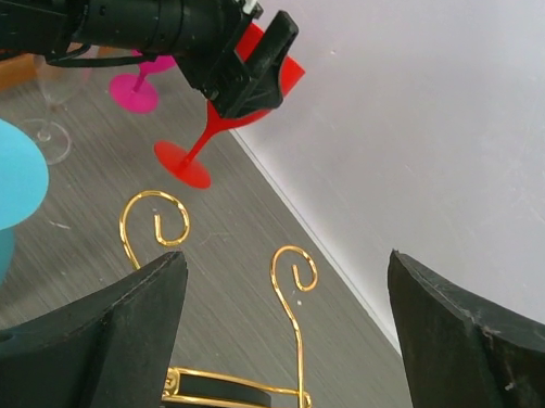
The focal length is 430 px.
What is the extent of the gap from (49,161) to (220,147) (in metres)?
0.265

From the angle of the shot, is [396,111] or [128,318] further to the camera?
[396,111]

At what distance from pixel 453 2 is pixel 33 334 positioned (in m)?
0.546

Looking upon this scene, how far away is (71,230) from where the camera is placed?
1.752 ft

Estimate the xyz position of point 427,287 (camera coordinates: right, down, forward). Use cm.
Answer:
(3.9, 2.1, 10.6)

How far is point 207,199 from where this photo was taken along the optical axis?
66.5cm

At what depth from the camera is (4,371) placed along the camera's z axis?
0.058m

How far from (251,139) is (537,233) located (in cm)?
47.3

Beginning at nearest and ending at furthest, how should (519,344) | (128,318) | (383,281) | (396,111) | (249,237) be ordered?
1. (519,344)
2. (128,318)
3. (396,111)
4. (249,237)
5. (383,281)

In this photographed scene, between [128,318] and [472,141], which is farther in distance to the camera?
[472,141]

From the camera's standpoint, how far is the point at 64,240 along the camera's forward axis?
525 millimetres

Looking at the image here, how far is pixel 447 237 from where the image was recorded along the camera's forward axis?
61.5cm

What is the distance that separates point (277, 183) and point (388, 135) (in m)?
0.232

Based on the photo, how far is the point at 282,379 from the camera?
0.594 metres

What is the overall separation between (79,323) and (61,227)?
498 millimetres

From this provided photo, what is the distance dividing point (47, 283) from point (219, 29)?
0.351 m

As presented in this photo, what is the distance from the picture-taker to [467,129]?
53.6 cm

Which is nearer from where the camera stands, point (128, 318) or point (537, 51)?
point (128, 318)

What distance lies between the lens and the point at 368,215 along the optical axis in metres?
0.683

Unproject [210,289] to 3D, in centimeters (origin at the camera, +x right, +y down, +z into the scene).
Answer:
(-8.6, 11.9, 59.8)

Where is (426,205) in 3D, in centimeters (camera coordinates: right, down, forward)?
(22.6, 0.3, 61.5)

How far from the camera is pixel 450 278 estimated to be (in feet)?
2.101

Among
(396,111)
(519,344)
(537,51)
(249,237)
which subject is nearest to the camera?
(519,344)
